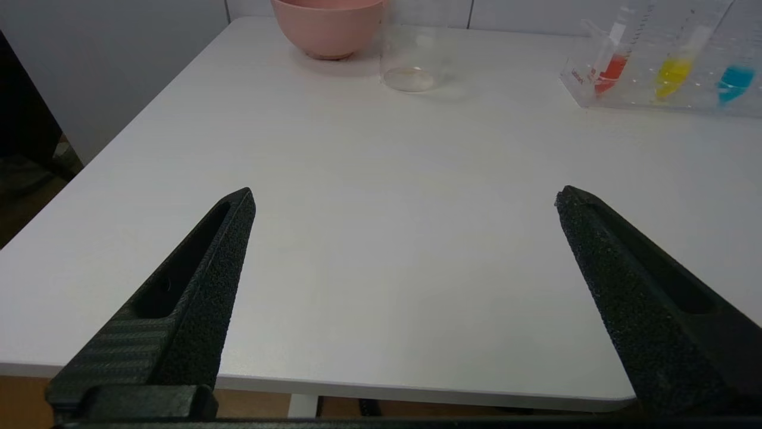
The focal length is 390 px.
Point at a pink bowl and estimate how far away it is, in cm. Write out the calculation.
Position in the image: (329, 27)
Edges: (281, 29), (377, 29)
Span in pixels = 377 - 281 = 96 px
True span ≈ 12.1 cm
Depth = focal length · true span / span in pixels = 390 · 12.1 / 96 = 49.2 cm
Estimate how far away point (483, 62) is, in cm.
52.4
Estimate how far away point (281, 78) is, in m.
0.475
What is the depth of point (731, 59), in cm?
42.4
